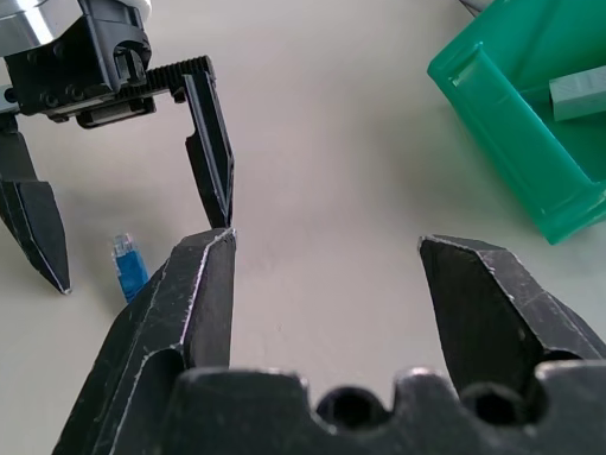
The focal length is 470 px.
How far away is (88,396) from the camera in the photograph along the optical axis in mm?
60

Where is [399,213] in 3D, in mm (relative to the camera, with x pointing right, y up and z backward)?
(50, 7, -245)

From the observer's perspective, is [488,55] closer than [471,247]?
No

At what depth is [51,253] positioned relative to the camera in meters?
0.200

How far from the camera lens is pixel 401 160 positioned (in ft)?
0.871

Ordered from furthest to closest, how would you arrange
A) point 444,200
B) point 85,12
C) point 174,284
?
point 444,200 > point 85,12 > point 174,284

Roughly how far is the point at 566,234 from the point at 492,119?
0.067 metres

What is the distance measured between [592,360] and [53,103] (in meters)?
0.180

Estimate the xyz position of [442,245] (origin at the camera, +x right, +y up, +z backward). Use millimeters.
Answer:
(28, -4, -94)

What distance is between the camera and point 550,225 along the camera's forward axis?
0.718 ft

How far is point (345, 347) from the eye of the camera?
200mm

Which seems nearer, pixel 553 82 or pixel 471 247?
pixel 471 247

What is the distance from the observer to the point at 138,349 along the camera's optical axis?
6.2cm

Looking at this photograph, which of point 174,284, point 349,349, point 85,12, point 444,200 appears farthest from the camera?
point 444,200

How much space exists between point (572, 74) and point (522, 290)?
0.843ft

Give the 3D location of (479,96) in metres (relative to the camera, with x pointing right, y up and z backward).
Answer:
(0.091, 0.067, -0.243)

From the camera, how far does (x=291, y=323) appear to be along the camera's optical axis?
0.205 meters

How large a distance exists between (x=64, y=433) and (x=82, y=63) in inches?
5.59

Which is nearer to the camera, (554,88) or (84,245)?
(84,245)

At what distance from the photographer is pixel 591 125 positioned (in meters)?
0.282

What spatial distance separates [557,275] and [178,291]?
0.216m

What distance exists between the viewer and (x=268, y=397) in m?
0.057
